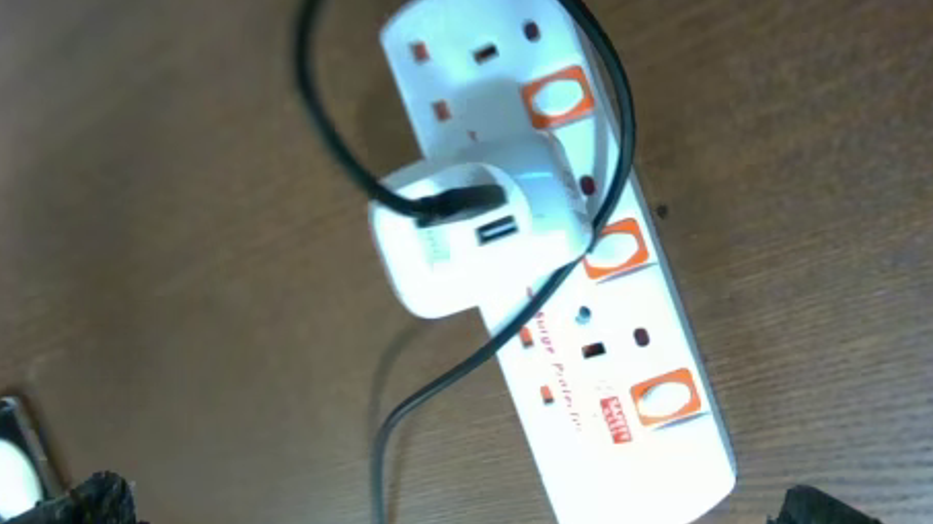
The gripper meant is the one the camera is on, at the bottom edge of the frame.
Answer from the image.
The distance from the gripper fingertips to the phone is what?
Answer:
41.4cm
